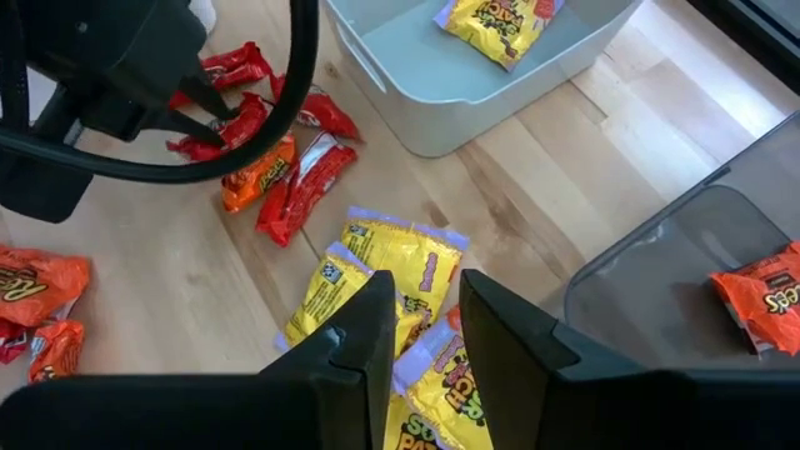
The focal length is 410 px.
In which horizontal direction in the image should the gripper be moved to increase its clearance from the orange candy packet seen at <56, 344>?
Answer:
right
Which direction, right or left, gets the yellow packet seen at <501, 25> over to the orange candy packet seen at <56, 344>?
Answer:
left
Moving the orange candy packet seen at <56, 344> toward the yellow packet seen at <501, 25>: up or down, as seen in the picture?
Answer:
up
